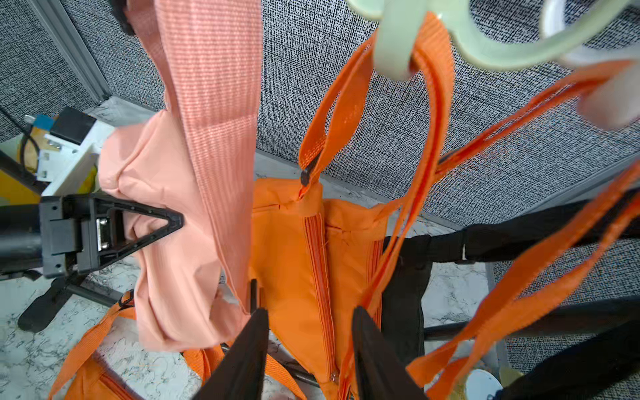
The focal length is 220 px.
<question>Is the separation between the pink strap at (x=214, y=121) and the camera under 2 inches?</question>
<answer>No</answer>
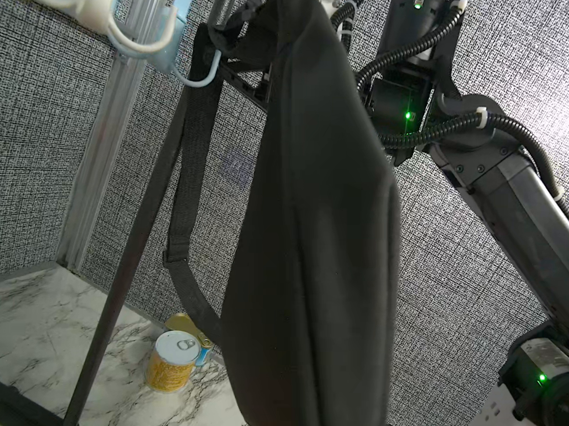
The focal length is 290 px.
<question>Is the separation between point (x=28, y=49) and the camera under 30 inches?</question>
<answer>Yes</answer>
